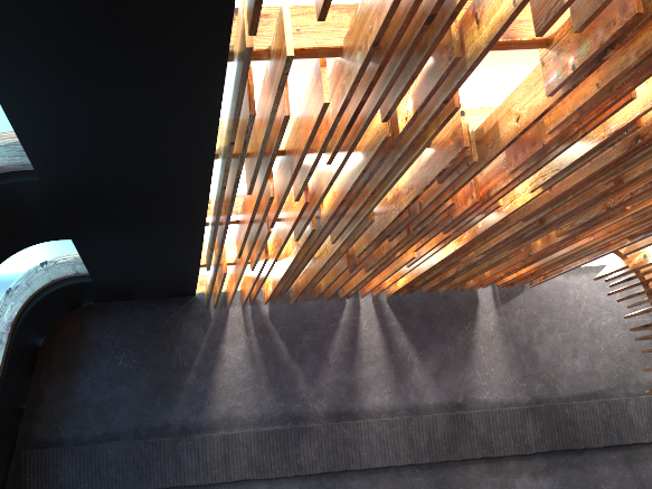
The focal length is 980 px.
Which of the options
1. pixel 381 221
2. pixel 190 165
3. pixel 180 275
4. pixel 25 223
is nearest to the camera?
pixel 190 165

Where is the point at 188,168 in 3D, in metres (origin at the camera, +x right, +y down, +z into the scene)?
(-0.70, -0.39, 4.95)

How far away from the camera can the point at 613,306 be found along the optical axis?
1036 centimetres

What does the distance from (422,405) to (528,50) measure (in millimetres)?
5300

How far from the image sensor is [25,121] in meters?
3.99

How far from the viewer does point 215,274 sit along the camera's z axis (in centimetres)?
764

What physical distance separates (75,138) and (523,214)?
320 centimetres

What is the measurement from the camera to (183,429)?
31.1ft

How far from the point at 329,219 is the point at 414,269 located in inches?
98.6

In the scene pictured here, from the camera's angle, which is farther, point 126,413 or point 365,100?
point 126,413

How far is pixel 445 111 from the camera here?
4.11 metres

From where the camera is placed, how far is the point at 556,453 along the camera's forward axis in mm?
9977

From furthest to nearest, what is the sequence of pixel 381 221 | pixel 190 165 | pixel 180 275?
pixel 180 275 → pixel 381 221 → pixel 190 165

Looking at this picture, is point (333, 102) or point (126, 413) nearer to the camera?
point (333, 102)

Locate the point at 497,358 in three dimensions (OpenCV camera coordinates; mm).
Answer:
(1709, 1130, 10067)

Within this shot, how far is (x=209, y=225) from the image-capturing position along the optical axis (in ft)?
21.1

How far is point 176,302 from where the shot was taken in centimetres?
970

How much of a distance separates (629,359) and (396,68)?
7.58 metres

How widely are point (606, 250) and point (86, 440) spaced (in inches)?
198

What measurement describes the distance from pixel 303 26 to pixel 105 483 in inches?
263

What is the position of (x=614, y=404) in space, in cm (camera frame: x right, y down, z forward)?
(288, 158, 1013)

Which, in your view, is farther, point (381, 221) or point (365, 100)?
point (381, 221)

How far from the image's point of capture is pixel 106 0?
2.96 m
